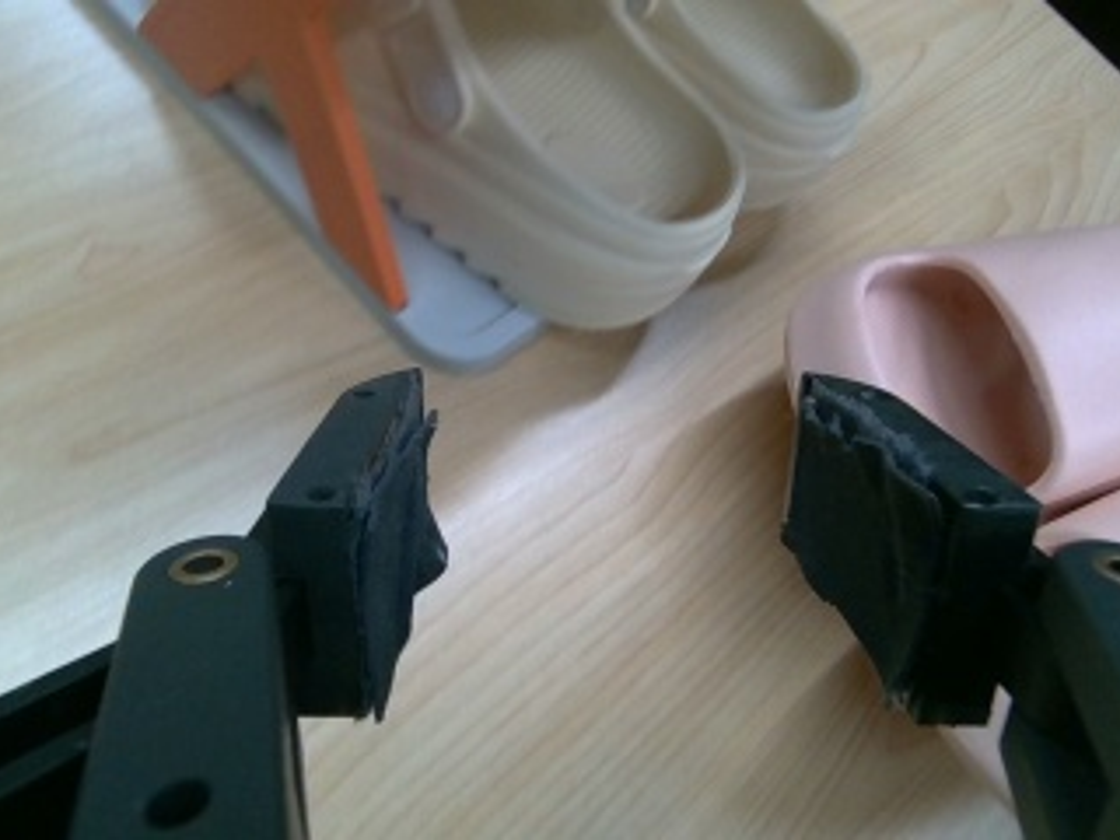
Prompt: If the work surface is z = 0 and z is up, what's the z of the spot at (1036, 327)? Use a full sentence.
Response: The spot at (1036, 327) is 98 mm above the work surface.

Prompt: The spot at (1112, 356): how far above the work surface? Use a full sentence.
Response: The spot at (1112, 356) is 102 mm above the work surface.

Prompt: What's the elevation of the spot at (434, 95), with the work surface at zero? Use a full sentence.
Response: The spot at (434, 95) is 67 mm above the work surface.

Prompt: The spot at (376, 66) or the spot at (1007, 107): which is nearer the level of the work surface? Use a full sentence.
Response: Of the spot at (376, 66) and the spot at (1007, 107), the spot at (1007, 107) is lower.

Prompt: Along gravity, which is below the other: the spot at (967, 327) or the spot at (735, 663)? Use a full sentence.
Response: The one that's lower is the spot at (735, 663).

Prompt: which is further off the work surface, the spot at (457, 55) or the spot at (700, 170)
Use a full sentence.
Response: The one that's higher is the spot at (457, 55).

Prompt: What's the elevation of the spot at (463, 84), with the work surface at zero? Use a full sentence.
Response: Measured up from the work surface, the spot at (463, 84) is at 74 mm.

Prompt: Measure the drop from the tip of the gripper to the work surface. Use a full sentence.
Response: To bring its tips level with the work surface, the hand must descend 132 mm.

